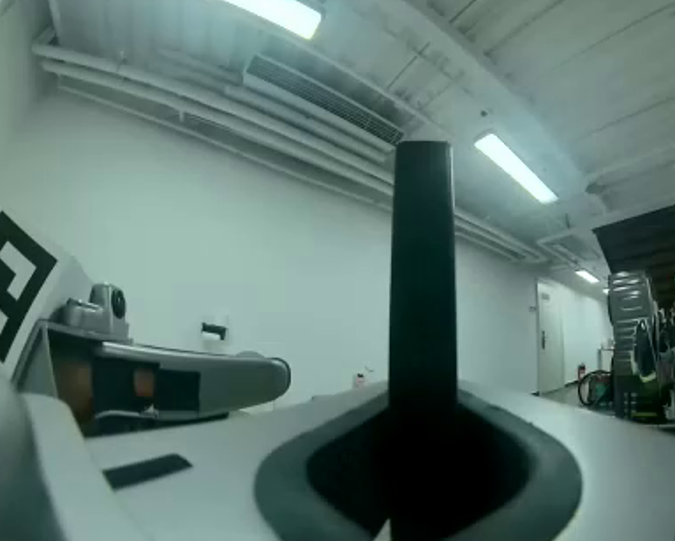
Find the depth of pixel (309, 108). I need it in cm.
176.9
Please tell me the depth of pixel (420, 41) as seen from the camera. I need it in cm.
126.0
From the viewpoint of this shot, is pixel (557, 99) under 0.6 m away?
Nope.
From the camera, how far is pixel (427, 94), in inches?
64.1
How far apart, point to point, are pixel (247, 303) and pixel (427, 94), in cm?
204.0
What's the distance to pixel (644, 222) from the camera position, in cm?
184.2
